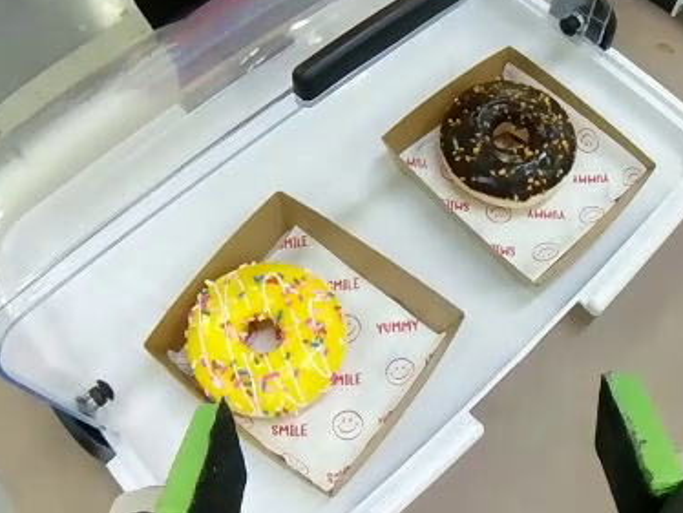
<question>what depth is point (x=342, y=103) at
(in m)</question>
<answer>Around 0.475 metres.</answer>
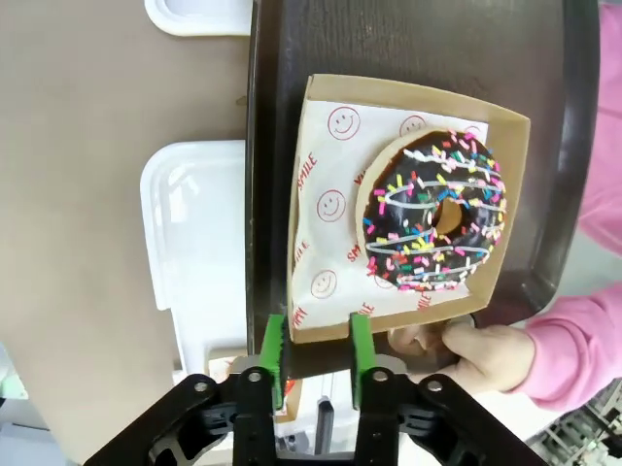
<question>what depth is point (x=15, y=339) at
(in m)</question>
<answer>Around 0.338 metres.</answer>
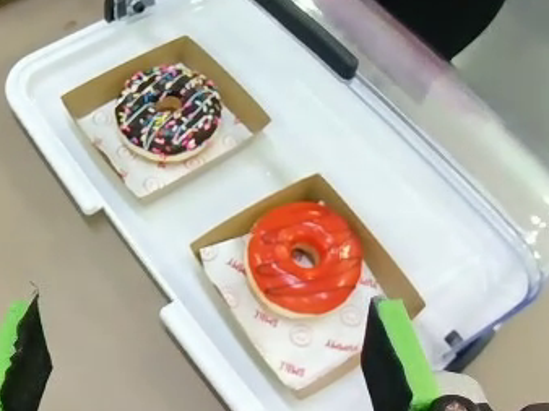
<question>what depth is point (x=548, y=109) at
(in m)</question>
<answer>Around 2.014 metres.</answer>
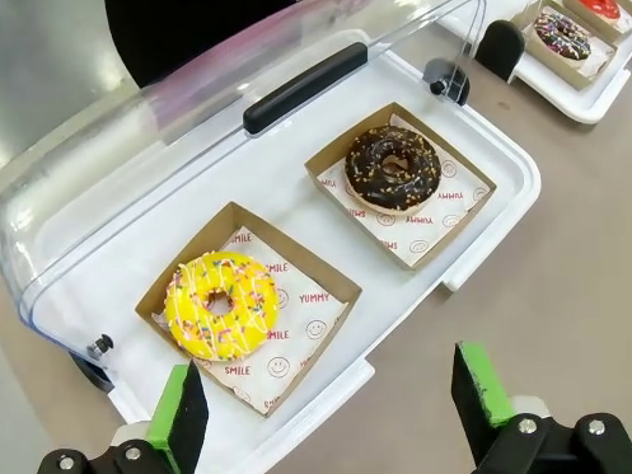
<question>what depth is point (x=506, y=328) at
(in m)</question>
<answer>Around 0.398 metres.</answer>
